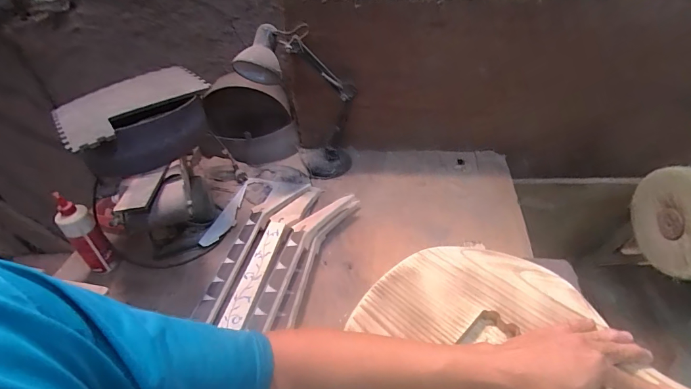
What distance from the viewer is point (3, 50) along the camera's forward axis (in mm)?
1221

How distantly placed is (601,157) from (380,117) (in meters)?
0.780

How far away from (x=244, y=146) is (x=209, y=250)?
1.227ft

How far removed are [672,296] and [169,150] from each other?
1809mm

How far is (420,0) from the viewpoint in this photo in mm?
864

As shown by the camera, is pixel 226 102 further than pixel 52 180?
No

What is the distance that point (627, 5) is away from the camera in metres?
0.875

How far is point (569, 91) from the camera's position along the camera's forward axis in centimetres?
111.1

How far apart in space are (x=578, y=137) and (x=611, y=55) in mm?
308

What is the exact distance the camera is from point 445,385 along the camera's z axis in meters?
0.359

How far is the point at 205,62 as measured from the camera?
3.977 ft

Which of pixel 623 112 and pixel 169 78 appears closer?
pixel 169 78

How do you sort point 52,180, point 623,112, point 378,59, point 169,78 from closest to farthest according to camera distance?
point 169,78 < point 378,59 < point 623,112 < point 52,180

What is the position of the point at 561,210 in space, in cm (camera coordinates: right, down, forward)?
(72.1, 5.4, 126.0)

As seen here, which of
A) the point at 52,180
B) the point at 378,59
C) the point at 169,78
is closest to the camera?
the point at 169,78

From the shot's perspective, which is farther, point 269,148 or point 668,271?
point 269,148

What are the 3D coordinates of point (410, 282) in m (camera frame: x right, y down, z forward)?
(0.086, 0.116, 0.500)

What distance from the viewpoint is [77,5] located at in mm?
1125

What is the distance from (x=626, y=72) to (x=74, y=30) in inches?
61.57

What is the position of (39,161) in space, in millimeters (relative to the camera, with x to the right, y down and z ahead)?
(-1146, -124, 1412)

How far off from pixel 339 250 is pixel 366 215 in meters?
0.144

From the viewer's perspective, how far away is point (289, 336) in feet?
1.227

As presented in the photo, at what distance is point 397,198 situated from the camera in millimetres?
1085
